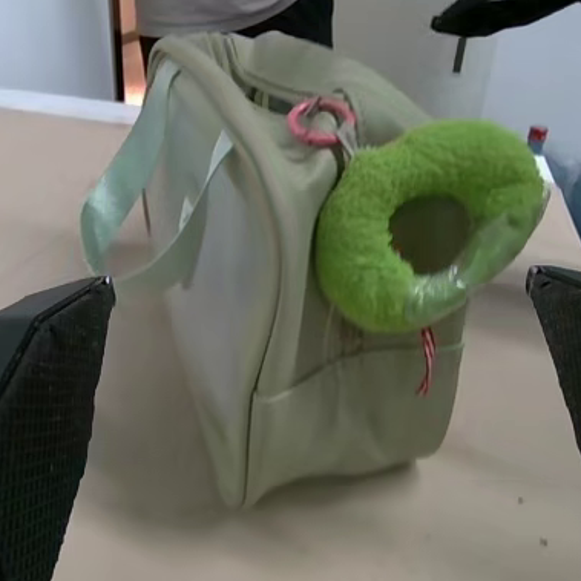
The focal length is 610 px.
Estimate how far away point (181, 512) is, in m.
0.247
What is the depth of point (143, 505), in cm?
24.9
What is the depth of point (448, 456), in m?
0.283
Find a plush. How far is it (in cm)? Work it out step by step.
Location: (472, 163)
Endpoints: (330, 298), (515, 135)
Apparent span = √((515 − 330)² + (298 − 135)²) = 247 px
Real span ≈ 8.3 cm
Distance = focal length × real span ÷ apparent span = 610 × 8.3 ÷ 247 = 20.5 cm
